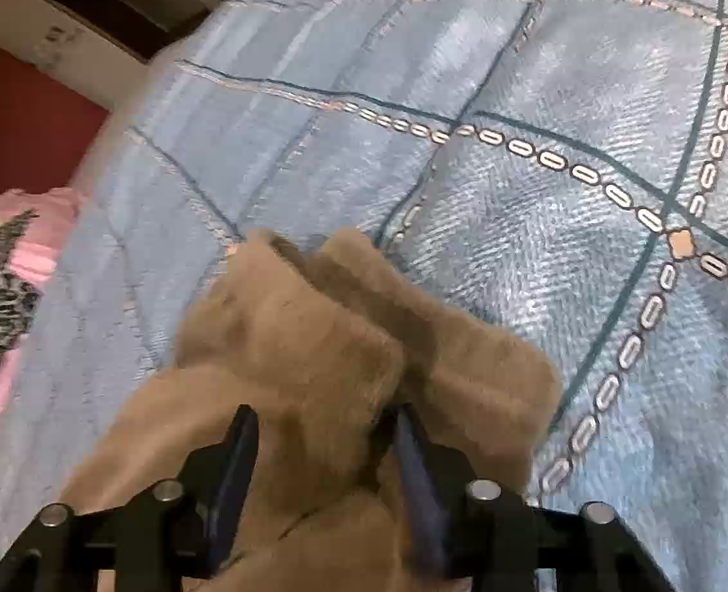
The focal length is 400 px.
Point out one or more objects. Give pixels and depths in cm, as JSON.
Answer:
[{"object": "bedspread", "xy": [587, 145], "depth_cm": 13.9}, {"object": "pants", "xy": [322, 339], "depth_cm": 12.5}]

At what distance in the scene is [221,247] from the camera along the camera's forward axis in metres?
0.285

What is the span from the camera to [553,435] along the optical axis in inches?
4.64

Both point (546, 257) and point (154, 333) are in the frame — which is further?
point (154, 333)

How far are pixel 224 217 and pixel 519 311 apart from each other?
0.243 metres

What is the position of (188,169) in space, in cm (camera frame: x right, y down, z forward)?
(-18.5, -13.8, 37.9)

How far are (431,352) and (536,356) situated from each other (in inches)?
1.34

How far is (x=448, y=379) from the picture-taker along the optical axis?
0.390ft

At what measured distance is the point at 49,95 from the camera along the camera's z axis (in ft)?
7.134

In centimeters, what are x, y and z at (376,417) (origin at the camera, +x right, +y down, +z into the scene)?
(0.4, 3.7, 11.8)

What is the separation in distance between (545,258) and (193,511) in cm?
13.8

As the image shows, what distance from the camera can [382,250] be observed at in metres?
0.193

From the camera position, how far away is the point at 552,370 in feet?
0.352

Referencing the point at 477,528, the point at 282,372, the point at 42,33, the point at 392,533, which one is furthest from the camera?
the point at 42,33

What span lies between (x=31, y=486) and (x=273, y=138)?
0.657 meters

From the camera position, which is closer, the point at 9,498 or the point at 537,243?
the point at 537,243

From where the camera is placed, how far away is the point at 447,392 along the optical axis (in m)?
0.117

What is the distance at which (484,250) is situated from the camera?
15.4 centimetres
